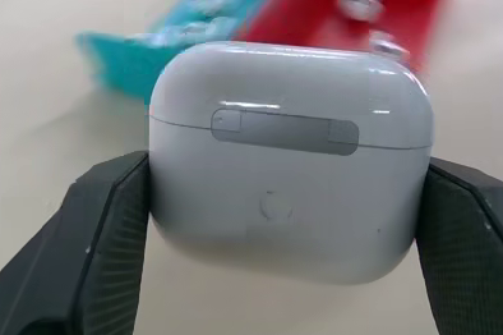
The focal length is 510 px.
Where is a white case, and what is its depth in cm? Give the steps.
Pixel: (290, 151)
Edge pixels: (150, 150), (424, 174)
Span in the image = sqrt((424 - 150)^2 + (174 - 150)^2) = 275 px
True span: about 5.0 cm
Depth = focal length * true span / span in the image = 510 * 5.0 / 275 = 9.3 cm
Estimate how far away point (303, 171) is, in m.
0.089
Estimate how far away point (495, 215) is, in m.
0.071
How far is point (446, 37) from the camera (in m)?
0.326
